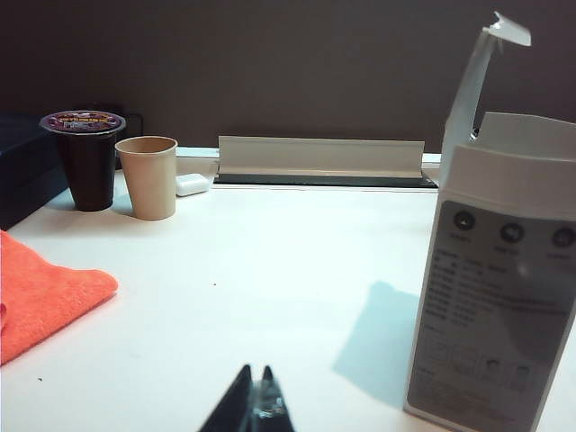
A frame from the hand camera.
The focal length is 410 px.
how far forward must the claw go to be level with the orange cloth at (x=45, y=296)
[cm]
21.4
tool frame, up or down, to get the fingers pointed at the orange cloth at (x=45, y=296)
down
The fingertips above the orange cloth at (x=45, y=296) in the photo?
no
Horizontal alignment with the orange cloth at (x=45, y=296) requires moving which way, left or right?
left
